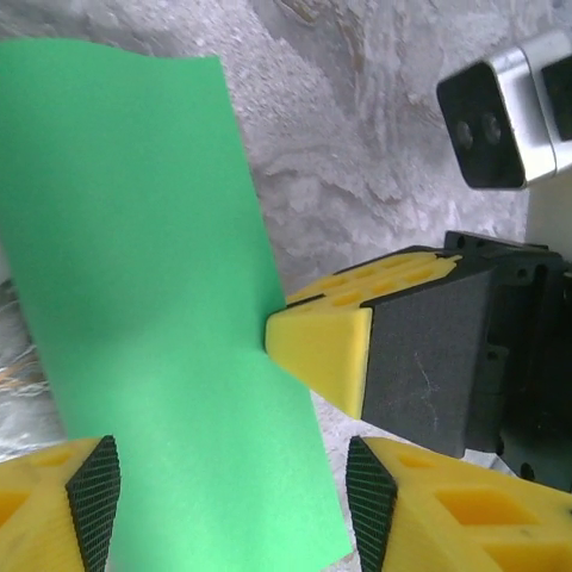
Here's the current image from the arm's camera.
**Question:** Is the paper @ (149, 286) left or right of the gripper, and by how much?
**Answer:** Something like 25 millimeters left.

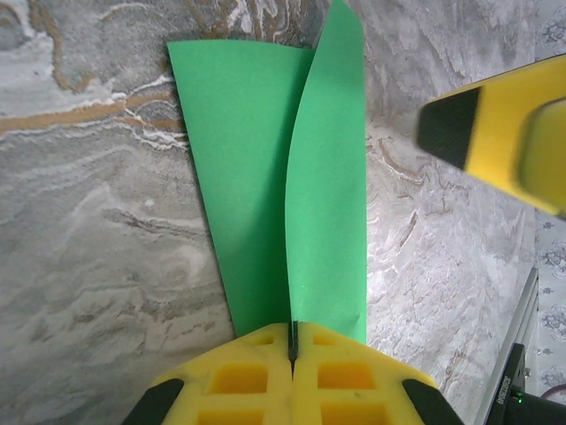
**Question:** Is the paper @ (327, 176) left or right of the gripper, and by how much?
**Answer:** Something like 10 millimeters right.

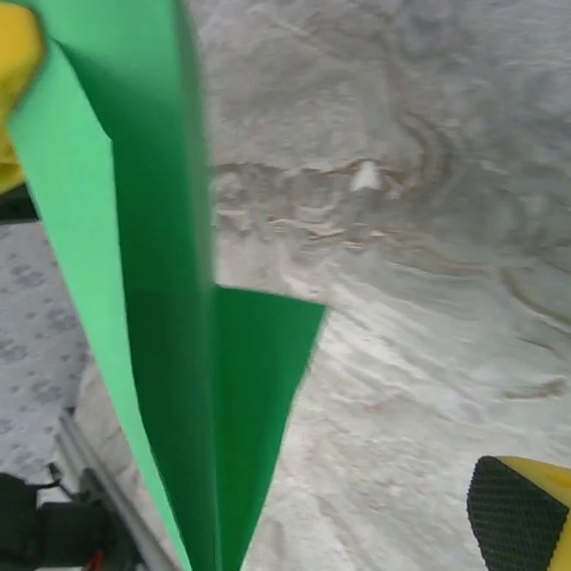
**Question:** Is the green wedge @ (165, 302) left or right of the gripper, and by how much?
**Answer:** Something like 14 millimeters left.

